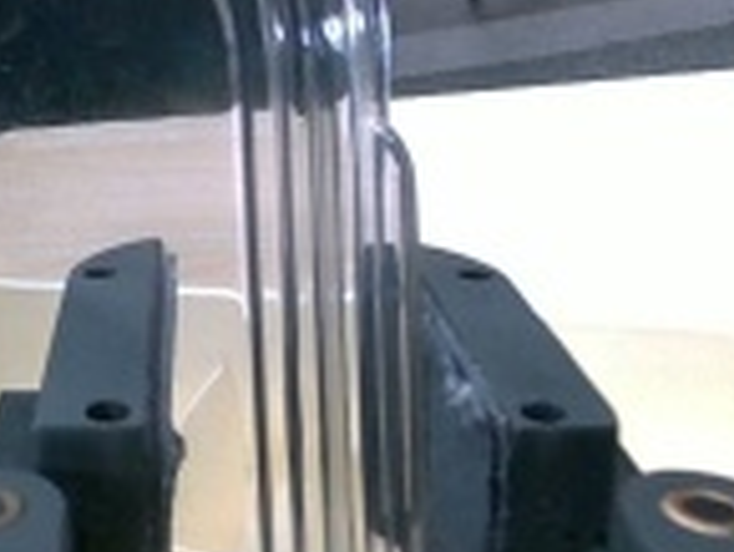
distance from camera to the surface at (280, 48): 4 inches
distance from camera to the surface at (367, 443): 4 inches
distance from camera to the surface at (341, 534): 4 inches
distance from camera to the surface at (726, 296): 14 inches
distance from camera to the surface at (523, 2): 73 inches
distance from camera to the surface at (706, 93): 16 inches
